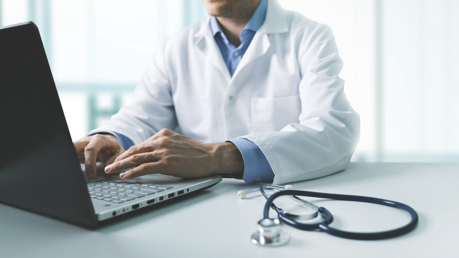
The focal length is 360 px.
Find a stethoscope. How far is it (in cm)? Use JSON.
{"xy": [281, 236], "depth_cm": 40.3}
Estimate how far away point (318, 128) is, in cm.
73.4
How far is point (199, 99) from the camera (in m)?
1.14
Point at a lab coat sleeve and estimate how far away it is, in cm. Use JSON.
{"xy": [316, 117], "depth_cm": 77.5}
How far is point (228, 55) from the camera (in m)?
1.15
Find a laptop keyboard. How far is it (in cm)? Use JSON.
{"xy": [121, 190], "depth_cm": 53.6}
